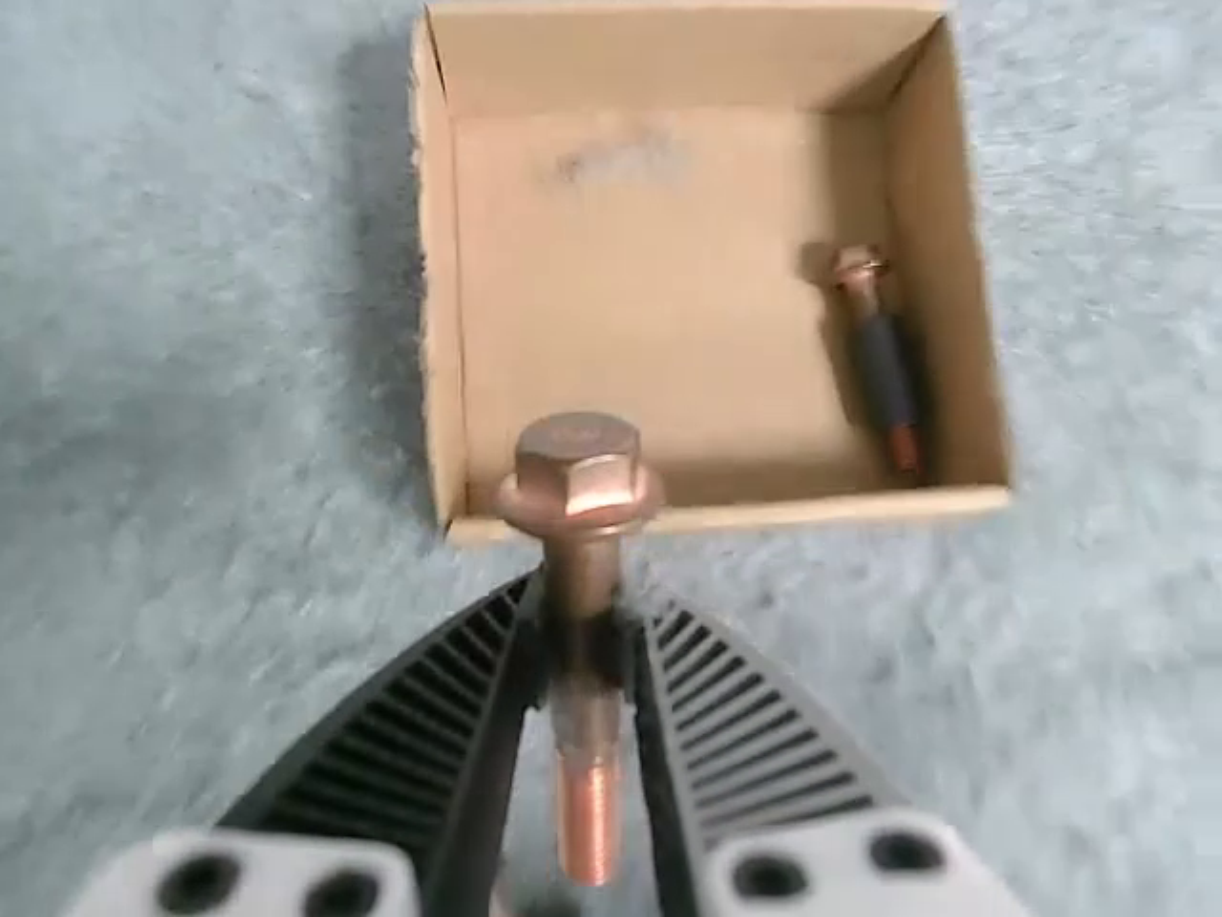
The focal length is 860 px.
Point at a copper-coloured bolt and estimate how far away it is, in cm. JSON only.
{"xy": [579, 480], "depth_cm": 10.9}
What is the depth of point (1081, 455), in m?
0.28
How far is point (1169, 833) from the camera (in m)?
0.26
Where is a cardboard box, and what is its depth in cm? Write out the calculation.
Location: (443, 285)
Edge pixels: (424, 272), (979, 250)
Apparent size = √((979 - 424)² + (272 - 250)²) = 555 px
True size ≈ 16.0 cm
Distance = focal length × true size / apparent size = 860 × 16.0 / 555 = 24.8 cm
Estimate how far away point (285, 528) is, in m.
0.27
